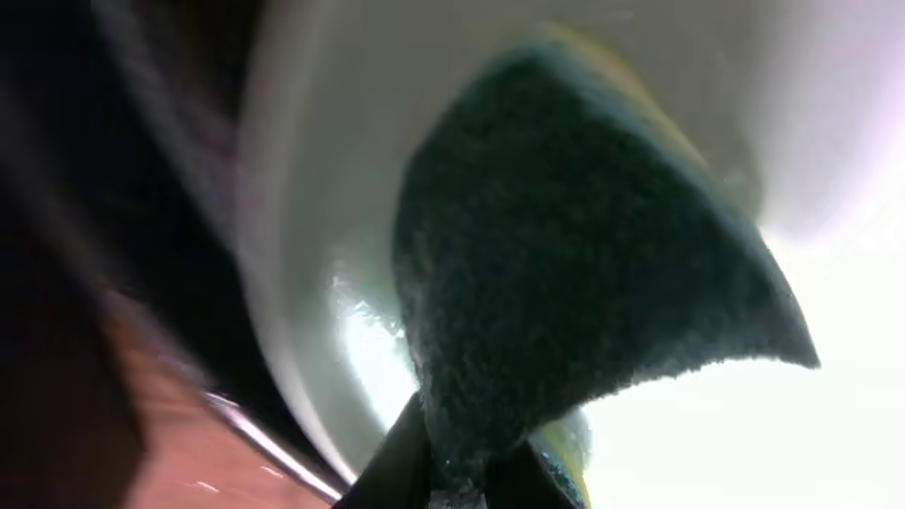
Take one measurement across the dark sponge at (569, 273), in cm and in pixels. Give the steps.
Actual size ~ 6.6 cm
Edges: (488, 66), (616, 391)
Size in pixels = sqrt((616 - 488)**2 + (391 - 66)**2) = 349 px
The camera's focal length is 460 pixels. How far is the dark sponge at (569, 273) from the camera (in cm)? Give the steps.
Depth = focal length * actual size / size in pixels = 460 * 6.6 / 349 = 8.7 cm
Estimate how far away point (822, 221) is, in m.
0.10
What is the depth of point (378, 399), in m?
0.12
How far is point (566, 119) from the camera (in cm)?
8.8
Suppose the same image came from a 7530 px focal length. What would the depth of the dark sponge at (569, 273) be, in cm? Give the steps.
Depth = focal length * actual size / size in pixels = 7530 * 6.6 / 349 = 142.4 cm
